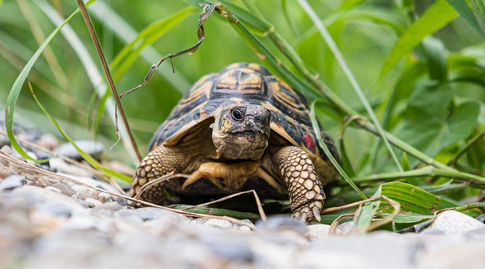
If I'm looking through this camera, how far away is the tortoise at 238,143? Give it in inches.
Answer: 14.8 inches.
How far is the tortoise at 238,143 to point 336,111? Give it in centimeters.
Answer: 12.6 centimeters.
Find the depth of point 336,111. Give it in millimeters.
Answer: 475 millimeters.
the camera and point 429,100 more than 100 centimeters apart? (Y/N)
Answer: N.
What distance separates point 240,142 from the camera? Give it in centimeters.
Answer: 37.5 centimeters.
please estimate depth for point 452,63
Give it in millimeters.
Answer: 515 millimeters.
